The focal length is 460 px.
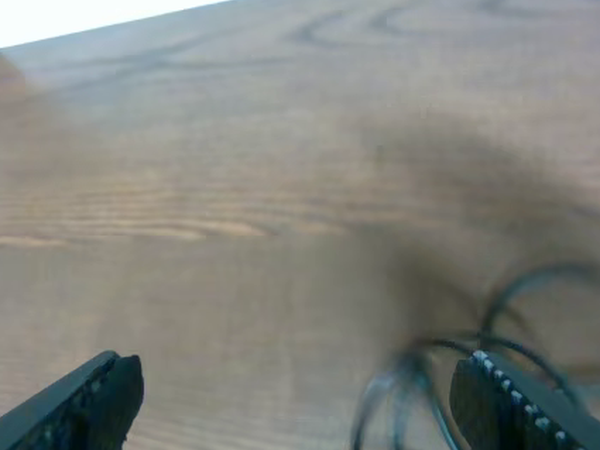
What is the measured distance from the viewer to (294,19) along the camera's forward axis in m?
0.535

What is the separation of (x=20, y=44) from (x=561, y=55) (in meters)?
0.739

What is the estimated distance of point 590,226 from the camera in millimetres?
327

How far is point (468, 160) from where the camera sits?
382 mm

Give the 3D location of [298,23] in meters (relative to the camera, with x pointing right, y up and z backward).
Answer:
(-0.002, 0.235, -0.530)

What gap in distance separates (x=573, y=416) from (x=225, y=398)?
310mm

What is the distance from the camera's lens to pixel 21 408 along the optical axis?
0.225 ft

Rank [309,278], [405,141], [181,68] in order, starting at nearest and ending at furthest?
[309,278], [405,141], [181,68]

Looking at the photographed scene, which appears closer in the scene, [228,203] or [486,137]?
[486,137]

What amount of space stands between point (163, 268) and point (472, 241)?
0.267m

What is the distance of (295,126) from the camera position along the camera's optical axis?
0.454 meters

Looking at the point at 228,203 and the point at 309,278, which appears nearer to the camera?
the point at 309,278

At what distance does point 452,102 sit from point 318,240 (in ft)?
0.581

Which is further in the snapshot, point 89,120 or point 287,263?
point 89,120

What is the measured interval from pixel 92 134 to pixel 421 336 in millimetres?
439

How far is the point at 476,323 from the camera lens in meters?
0.319

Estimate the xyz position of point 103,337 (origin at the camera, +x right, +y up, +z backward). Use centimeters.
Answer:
(-17.3, -9.9, -40.3)

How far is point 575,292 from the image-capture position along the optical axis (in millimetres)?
310

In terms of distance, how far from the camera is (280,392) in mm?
336

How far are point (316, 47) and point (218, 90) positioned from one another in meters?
0.120

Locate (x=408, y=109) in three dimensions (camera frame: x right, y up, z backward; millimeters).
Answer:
(101, 108, -425)

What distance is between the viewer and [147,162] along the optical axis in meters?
0.492

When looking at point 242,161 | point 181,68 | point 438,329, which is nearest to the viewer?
point 438,329
